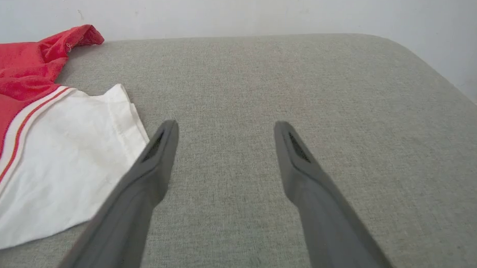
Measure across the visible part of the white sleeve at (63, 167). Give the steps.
Physical size ~ 16.2 cm
Endpoints: (1, 249), (124, 89)
Apparent size = sqrt((124 - 1)**2 + (249 - 89)**2) = 202 px
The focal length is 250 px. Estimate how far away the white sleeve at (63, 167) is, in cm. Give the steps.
Depth = focal length * physical size / apparent size = 250 * 16.2 / 202 = 20.0 cm
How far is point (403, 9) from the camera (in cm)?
48.6
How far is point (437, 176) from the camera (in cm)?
20.2
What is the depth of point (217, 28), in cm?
50.6
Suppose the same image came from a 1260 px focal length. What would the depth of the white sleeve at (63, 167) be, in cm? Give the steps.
Depth = focal length * physical size / apparent size = 1260 * 16.2 / 202 = 101.0 cm
